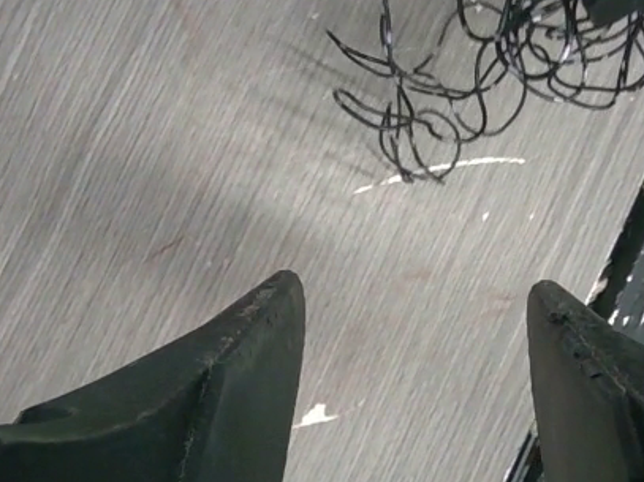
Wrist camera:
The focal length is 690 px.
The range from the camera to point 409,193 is 11.6 inches.
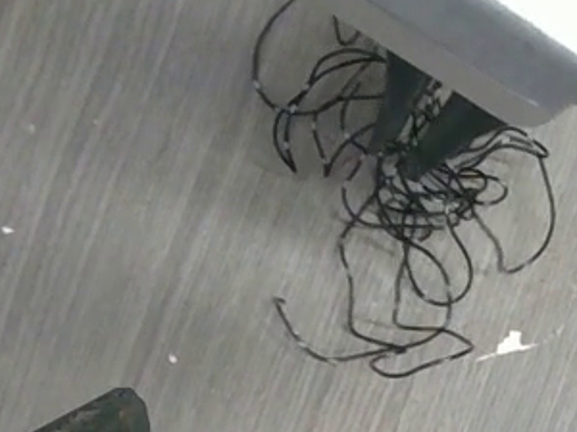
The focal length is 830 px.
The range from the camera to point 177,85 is 12.4 inches.
